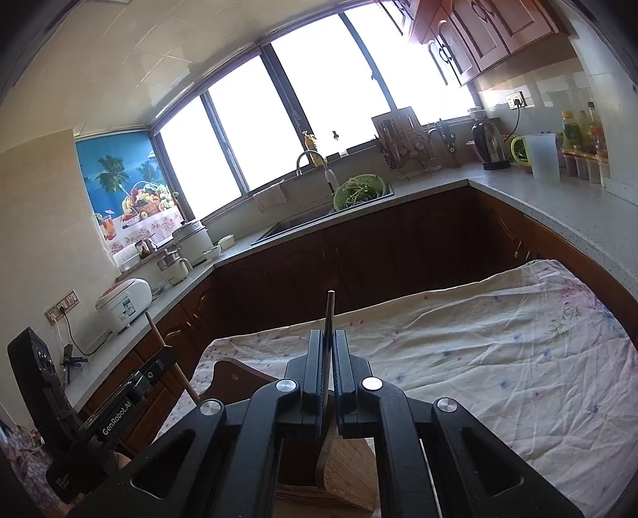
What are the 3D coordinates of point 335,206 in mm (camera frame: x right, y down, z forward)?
(64, -372, 1324)

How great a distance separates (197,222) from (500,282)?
1832 mm

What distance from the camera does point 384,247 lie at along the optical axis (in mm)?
1116

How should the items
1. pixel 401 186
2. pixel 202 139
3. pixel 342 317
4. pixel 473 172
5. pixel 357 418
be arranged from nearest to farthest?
1. pixel 357 418
2. pixel 342 317
3. pixel 473 172
4. pixel 401 186
5. pixel 202 139

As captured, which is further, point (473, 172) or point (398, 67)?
point (398, 67)

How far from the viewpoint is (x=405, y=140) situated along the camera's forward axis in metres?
1.169

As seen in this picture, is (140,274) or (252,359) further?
(140,274)

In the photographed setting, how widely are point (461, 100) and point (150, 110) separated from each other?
2618 mm

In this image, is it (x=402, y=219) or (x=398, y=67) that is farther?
(x=398, y=67)

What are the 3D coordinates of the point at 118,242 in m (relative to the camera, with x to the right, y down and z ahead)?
(-1.508, -0.231, 1.322)

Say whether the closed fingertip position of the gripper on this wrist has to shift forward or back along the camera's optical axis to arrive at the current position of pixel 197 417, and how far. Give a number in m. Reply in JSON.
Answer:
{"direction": "back", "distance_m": 0.071}

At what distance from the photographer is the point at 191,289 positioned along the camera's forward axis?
1173 mm

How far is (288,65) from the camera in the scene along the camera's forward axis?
4.440 ft

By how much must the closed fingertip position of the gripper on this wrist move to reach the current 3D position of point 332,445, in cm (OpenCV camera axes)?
(0.4, 6.8, -0.7)

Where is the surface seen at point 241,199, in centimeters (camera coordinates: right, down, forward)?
(-66.5, -59.9, 184.5)

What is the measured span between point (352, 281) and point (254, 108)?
5.092ft

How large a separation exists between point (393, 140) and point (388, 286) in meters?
0.807

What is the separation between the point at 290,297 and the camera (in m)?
1.355

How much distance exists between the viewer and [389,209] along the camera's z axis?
1.029m

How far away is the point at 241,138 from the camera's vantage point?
5.610 feet

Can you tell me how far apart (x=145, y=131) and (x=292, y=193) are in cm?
174.3

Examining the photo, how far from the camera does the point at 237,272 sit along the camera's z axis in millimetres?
1352

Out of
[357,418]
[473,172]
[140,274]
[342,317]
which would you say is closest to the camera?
[357,418]

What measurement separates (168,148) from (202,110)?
0.544m

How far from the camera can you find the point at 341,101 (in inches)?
56.32

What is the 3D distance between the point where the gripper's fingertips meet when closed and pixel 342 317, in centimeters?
31.2

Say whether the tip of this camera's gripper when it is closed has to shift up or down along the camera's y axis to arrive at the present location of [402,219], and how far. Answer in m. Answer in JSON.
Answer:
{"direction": "up", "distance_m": 0.277}
